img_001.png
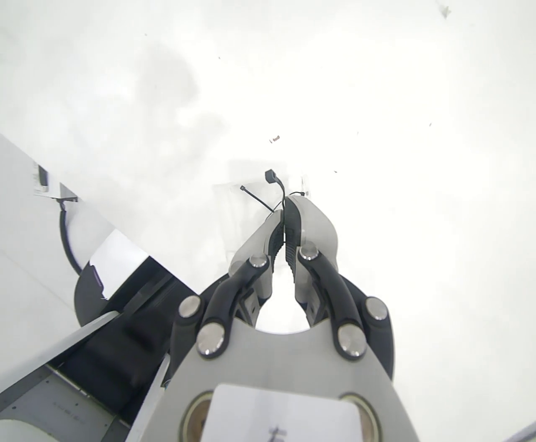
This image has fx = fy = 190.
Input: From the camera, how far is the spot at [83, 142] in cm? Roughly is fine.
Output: 22
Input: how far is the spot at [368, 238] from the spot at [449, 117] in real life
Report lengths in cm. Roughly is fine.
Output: 15
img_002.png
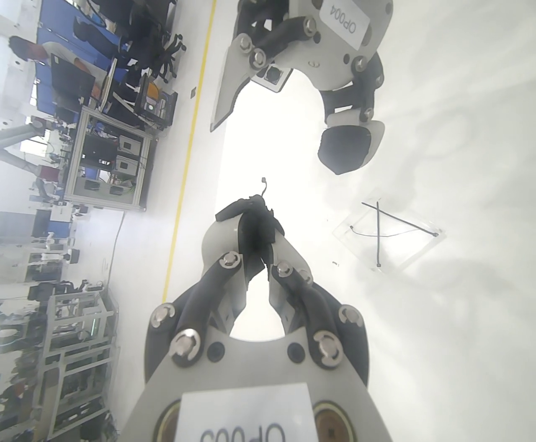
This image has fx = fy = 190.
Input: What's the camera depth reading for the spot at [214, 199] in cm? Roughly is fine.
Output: 176
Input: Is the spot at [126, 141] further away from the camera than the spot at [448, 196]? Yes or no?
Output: yes
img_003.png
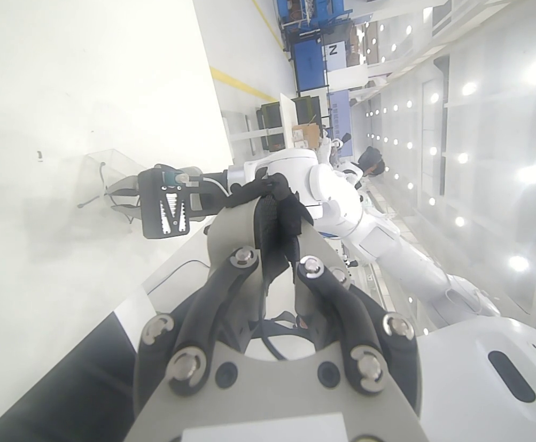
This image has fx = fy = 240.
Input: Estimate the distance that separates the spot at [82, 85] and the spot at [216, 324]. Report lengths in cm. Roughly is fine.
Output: 39
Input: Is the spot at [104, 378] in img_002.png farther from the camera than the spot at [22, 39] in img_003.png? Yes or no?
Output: yes
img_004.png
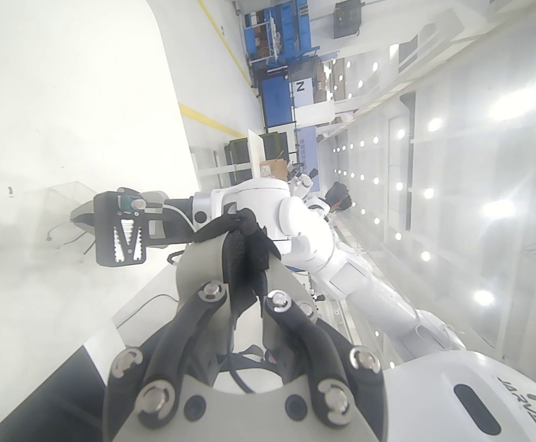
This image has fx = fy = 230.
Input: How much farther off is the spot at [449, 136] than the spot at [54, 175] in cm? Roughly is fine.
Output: 459
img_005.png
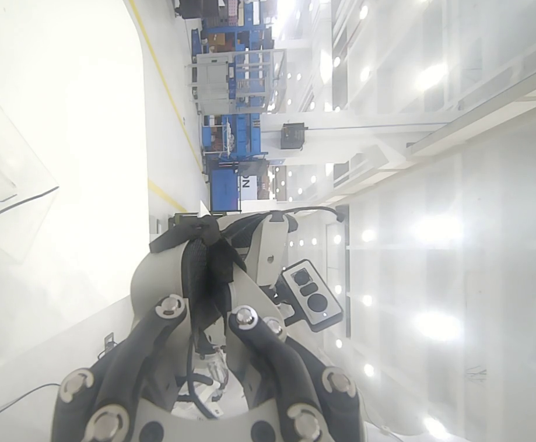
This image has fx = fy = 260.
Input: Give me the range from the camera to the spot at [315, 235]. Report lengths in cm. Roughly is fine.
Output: 731
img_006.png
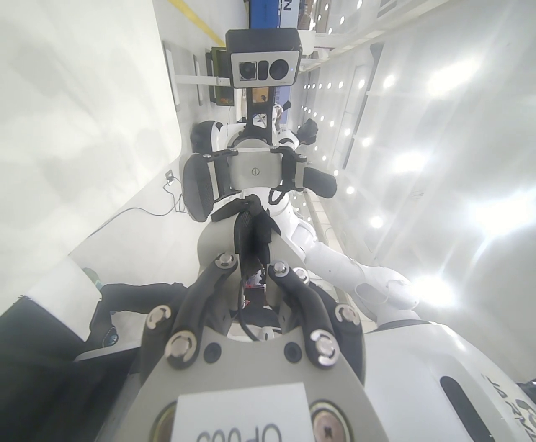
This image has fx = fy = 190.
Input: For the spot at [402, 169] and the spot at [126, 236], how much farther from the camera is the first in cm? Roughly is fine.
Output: 308
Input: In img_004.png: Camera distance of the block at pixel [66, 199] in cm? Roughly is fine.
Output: 31
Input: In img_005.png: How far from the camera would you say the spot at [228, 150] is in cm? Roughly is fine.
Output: 610
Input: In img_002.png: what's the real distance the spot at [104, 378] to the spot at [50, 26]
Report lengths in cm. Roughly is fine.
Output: 522
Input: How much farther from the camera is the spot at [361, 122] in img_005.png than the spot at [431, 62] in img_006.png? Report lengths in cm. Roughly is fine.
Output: 228
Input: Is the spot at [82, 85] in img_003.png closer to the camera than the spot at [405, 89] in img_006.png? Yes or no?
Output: yes
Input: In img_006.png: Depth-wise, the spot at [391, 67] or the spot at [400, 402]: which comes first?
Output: spot at [400, 402]
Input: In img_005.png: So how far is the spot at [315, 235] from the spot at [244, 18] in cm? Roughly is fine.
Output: 488
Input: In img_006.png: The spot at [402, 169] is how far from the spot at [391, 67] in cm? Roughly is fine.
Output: 244
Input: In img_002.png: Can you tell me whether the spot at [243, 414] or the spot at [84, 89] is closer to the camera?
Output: spot at [243, 414]
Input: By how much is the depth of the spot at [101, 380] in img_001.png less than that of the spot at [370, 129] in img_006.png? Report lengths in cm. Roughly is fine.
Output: 464
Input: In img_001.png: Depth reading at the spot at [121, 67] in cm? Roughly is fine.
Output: 20
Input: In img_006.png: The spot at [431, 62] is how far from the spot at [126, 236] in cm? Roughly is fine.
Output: 589
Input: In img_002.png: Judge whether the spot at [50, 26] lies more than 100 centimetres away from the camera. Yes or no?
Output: yes
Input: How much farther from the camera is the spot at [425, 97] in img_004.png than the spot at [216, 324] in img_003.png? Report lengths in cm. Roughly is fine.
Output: 521
